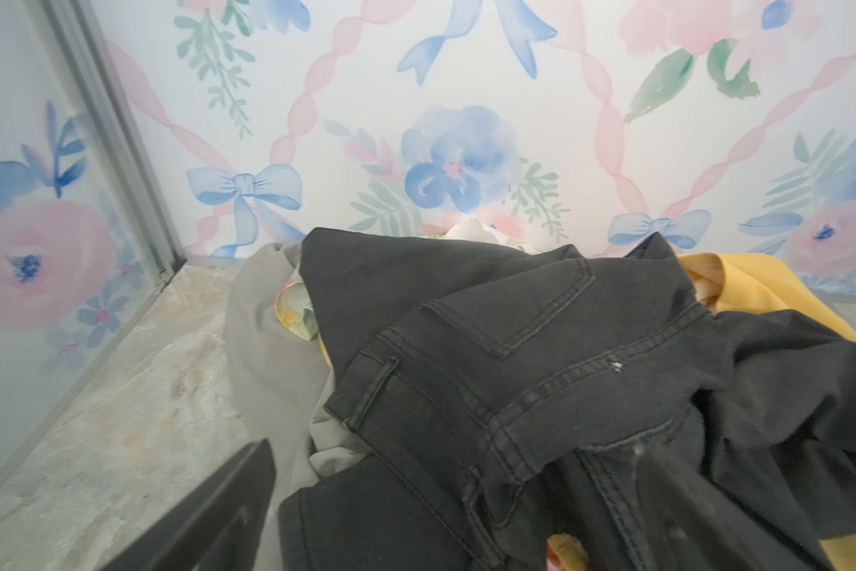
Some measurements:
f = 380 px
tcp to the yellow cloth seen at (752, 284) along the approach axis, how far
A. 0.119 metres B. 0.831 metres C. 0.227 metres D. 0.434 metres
C
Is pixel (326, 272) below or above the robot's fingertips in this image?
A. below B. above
B
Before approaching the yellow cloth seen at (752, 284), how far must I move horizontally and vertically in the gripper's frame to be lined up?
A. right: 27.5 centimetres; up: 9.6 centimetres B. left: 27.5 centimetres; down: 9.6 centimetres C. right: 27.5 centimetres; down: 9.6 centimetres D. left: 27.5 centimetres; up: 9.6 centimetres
C
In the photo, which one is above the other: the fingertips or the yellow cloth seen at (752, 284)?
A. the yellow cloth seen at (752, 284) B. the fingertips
A
